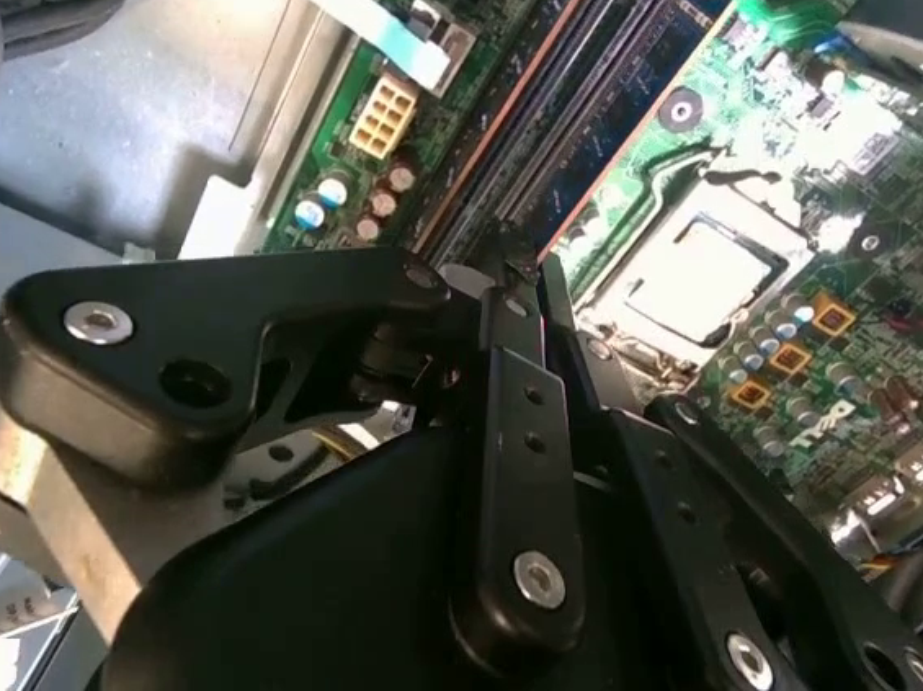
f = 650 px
<question>From this photo, how wide is the square silver processor chip at (x=708, y=258)? Round it.</question>
<answer>Roughly 6 cm.</answer>
<question>Compute the depth of the motherboard at (x=773, y=213) in camera coordinates. Round it.</question>
<answer>Roughly 19 cm.</answer>
<question>Range to the square silver processor chip at (x=708, y=258)? Round it.</question>
<answer>Roughly 19 cm.</answer>
